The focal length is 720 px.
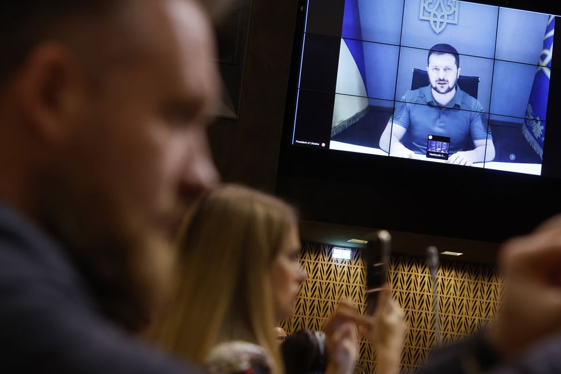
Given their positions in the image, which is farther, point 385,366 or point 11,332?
point 385,366

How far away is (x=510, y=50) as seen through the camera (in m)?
8.86

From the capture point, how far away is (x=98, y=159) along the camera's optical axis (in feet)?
2.08

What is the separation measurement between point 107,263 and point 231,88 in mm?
8316

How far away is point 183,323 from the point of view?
2.03 m

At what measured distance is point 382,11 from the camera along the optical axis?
29.0 ft

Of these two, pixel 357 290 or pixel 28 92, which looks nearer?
pixel 28 92

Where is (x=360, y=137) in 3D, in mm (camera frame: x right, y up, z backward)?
(966, 593, -8715)

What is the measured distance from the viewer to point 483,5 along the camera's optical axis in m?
9.01

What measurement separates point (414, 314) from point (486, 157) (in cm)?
335

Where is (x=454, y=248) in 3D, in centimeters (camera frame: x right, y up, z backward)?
(246, -87, -1013)

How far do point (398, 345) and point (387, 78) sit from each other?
20.1ft

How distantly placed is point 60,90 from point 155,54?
3.5 inches

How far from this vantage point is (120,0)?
26.3 inches

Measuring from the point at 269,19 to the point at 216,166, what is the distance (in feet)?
6.34

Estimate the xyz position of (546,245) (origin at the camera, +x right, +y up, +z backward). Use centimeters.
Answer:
(25, -5, -66)

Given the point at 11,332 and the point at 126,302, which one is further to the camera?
the point at 126,302

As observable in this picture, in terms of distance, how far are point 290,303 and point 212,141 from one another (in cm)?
626

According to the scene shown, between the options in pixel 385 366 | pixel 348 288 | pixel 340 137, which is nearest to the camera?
pixel 385 366

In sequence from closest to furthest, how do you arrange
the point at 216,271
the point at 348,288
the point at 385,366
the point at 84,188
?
1. the point at 84,188
2. the point at 216,271
3. the point at 385,366
4. the point at 348,288

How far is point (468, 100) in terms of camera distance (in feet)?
28.8

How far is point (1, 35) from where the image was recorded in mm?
670

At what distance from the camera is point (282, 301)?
2.57m
